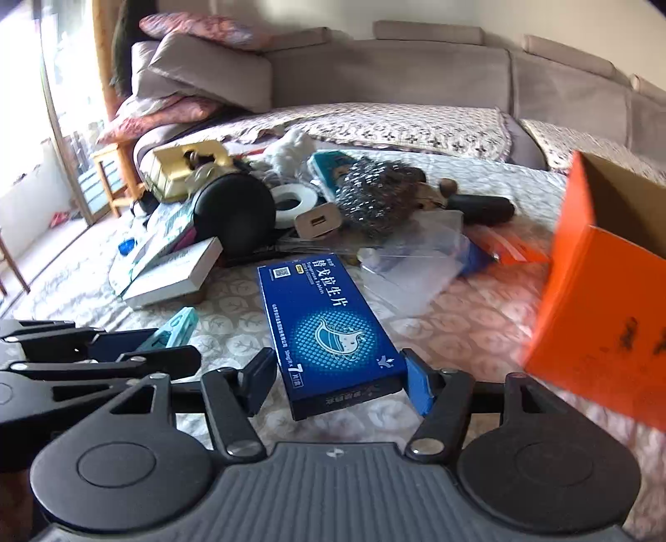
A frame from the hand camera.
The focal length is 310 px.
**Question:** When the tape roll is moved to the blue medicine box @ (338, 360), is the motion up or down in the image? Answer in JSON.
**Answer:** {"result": "down"}

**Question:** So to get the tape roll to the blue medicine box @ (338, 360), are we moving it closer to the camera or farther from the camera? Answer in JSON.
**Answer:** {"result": "closer"}

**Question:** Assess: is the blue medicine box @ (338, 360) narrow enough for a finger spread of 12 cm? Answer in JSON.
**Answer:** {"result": true}

